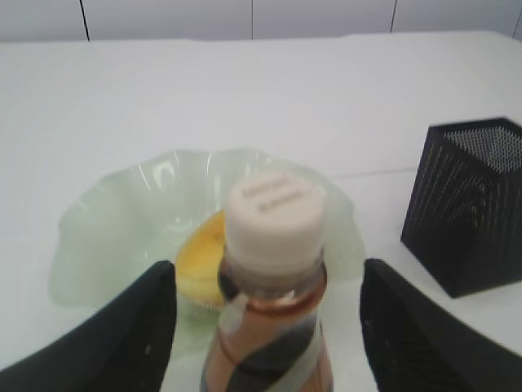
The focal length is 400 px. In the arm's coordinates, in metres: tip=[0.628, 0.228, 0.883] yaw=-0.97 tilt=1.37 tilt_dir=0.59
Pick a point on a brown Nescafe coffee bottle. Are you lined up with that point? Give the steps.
Brown Nescafe coffee bottle: at (267, 349)
Going straight down, the gripper lands at: (269, 288)
Gap right in the picture ≈ 0.000 m
Gap up in the picture ≈ -0.011 m
Picture right, in the arm's axes = (cos(yaw), sin(yaw)) = (cos(-0.97), sin(-0.97)) = (0.565, -0.825)
Picture up, in the arm's axes = (-sin(yaw), cos(yaw)) = (0.825, 0.565)
Move = gap right × picture right + gap up × picture up = 0.000 × (0.565, -0.825) + (-0.011) × (0.825, 0.565) = (-0.009, -0.006) m
New position = tip + move = (0.628, 0.228) + (-0.009, -0.006) = (0.619, 0.222) m
Length of the move = √((-0.009)² + (-0.006)²) = 0.011 m
Lined up (within 0.02 m)? 0.011 < 0.02, so yes
